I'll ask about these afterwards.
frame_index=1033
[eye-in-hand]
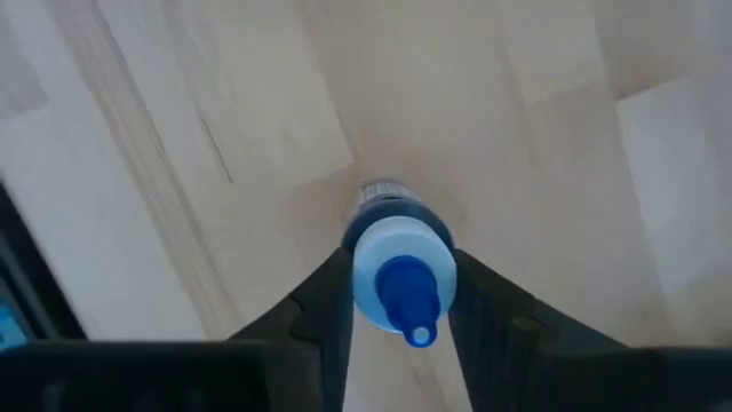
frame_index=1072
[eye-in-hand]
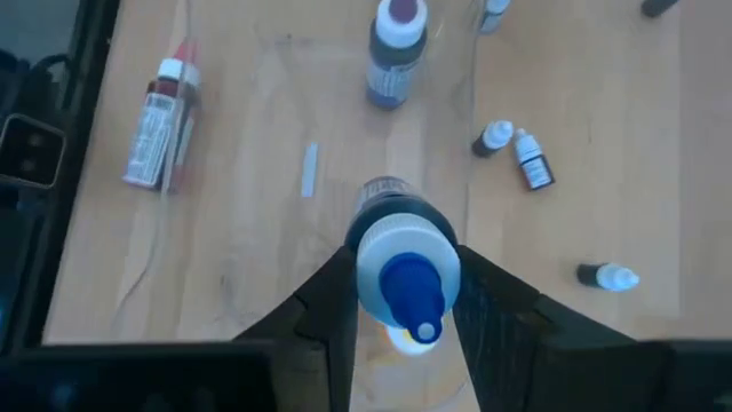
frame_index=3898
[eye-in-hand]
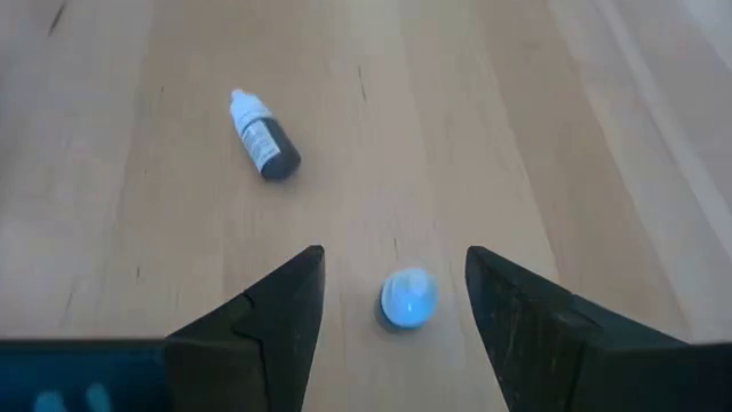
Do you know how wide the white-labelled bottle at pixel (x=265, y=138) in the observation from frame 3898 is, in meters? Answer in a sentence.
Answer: The real width of the white-labelled bottle at pixel (x=265, y=138) in the observation from frame 3898 is roughly 0.017 meters.
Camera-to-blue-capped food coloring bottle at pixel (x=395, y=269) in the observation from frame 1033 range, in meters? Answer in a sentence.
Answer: The camera sees the blue-capped food coloring bottle at pixel (x=395, y=269) in the observation from frame 1033 at a depth of 0.088 meters.
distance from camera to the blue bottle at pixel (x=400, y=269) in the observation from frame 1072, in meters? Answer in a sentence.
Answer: The range from the camera to the blue bottle at pixel (x=400, y=269) in the observation from frame 1072 is 0.087 meters.
